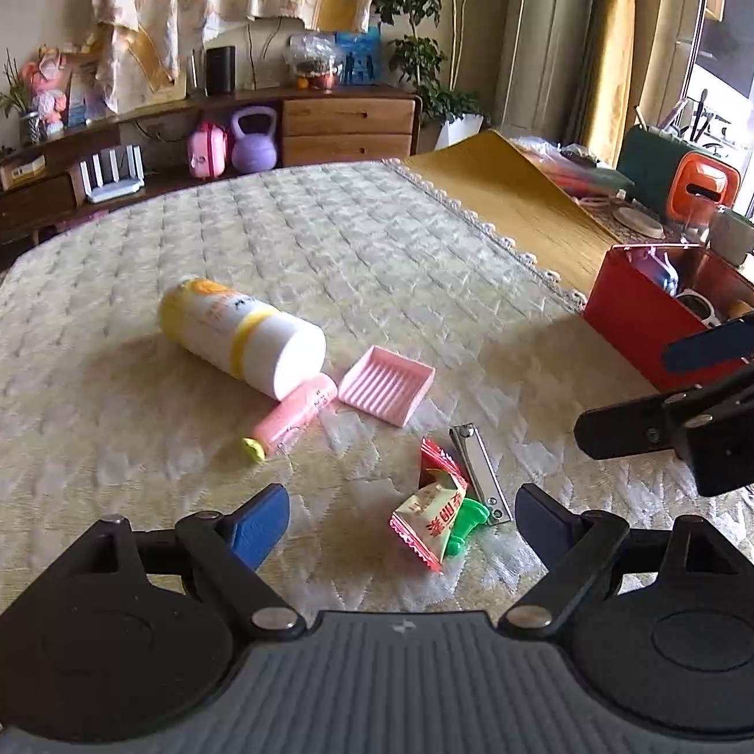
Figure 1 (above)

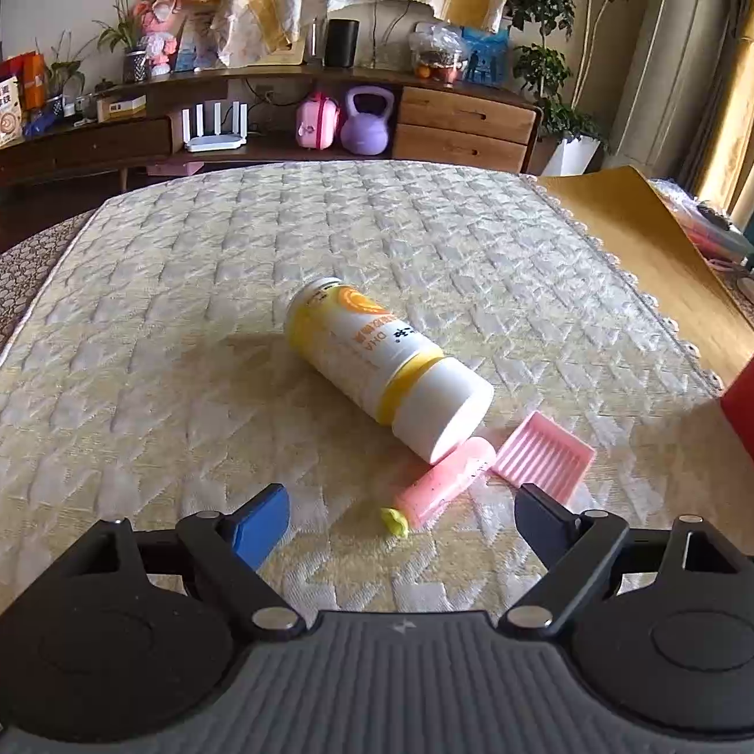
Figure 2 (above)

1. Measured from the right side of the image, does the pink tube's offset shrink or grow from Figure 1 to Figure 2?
shrink
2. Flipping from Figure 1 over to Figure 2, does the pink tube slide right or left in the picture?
right
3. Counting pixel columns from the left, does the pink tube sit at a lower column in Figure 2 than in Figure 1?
no
